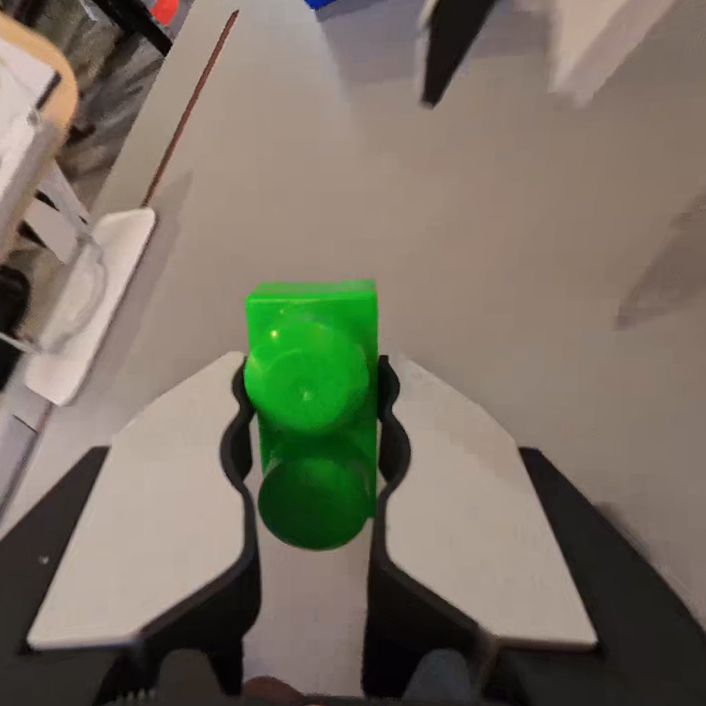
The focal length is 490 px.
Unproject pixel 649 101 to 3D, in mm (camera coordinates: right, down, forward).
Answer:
(125, -105, 233)

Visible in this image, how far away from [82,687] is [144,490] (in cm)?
3.2

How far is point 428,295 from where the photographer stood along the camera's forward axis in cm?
25.9

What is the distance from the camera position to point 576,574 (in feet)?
0.227

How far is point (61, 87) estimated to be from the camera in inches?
17.01

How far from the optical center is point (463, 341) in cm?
23.5

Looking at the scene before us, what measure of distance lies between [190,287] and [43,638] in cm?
38.1

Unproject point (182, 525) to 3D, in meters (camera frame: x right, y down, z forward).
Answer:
(-0.027, 0.027, 0.073)

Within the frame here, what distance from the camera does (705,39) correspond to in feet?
0.758

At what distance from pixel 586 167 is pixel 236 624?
239 mm

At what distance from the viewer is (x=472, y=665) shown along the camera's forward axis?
6.1cm

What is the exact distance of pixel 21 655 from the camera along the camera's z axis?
5.4 centimetres

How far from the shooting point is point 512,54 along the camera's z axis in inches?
11.71

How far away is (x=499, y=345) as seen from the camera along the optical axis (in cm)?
22.3

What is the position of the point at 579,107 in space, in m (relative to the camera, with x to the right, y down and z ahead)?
(0.104, -0.113, 0.254)
